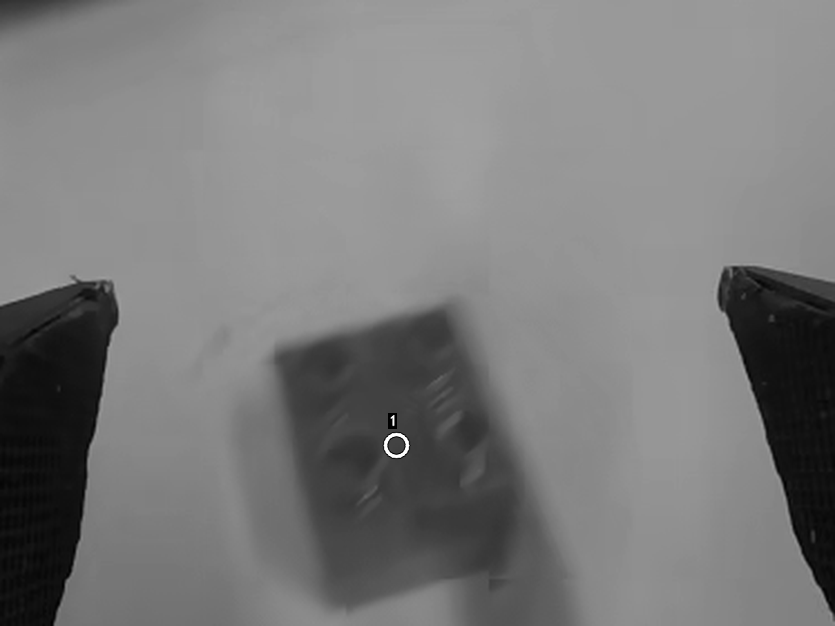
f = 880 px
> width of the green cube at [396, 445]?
About 1.4 inches
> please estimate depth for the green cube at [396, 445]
About 5.5 inches
